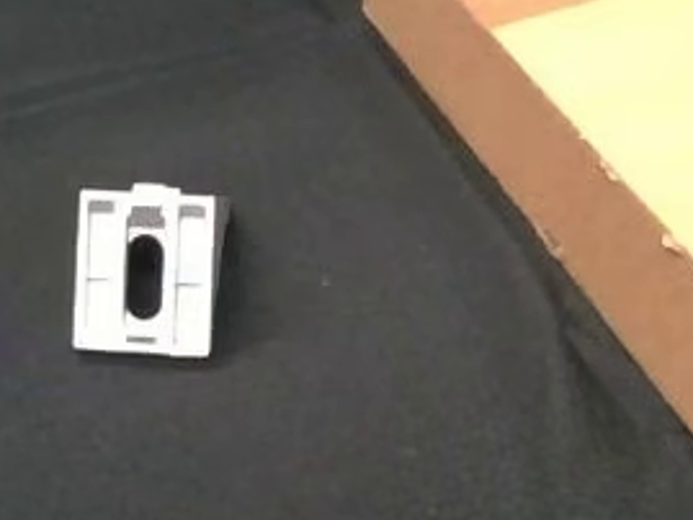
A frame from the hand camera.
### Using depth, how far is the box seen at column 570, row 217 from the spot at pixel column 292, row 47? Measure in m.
around 0.116 m

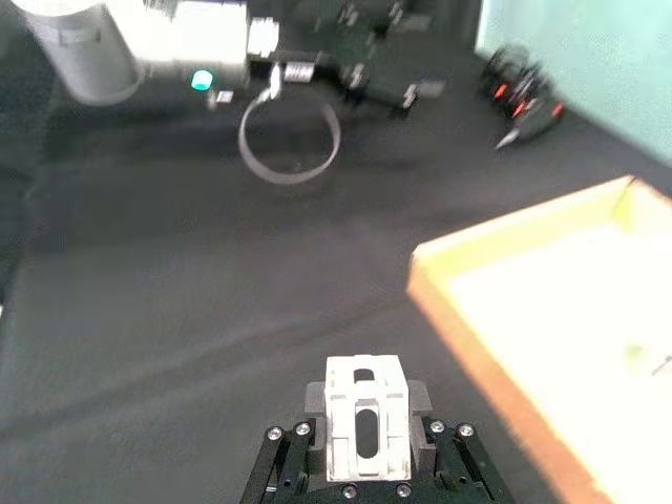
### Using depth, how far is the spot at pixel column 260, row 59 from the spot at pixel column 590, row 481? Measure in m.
around 0.322 m

